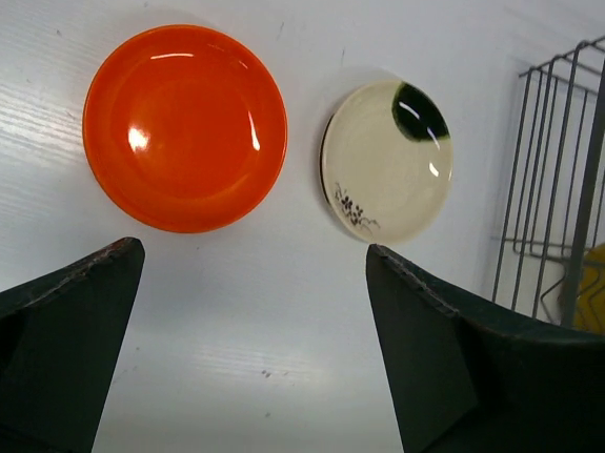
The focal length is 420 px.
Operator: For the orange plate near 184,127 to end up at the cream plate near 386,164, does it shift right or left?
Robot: Right
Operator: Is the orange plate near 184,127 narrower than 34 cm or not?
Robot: Yes
